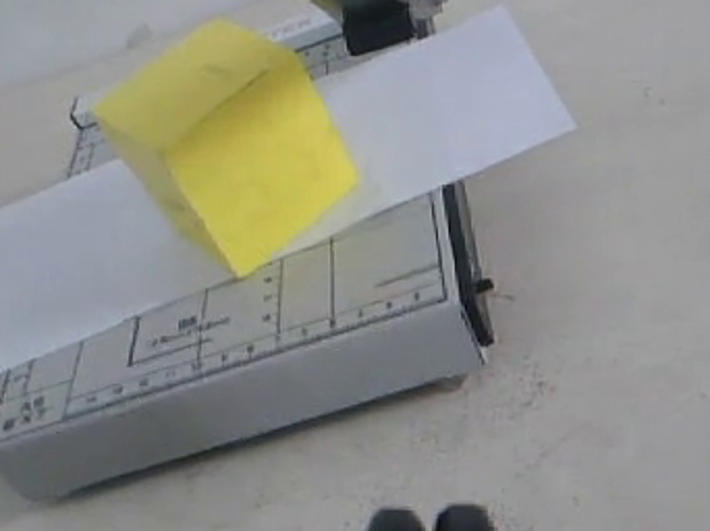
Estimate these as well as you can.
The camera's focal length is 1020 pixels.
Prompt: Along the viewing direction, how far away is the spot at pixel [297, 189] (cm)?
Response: about 38.5 centimeters

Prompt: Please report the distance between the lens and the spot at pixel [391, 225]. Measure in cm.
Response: about 37.5 centimeters

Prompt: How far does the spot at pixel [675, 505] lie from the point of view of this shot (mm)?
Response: about 290 millimeters

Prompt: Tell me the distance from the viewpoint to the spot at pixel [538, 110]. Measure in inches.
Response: about 15.3 inches

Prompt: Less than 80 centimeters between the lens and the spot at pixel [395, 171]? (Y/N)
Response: Y

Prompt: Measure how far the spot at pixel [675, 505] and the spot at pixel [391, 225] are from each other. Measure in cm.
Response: about 14.4 centimeters

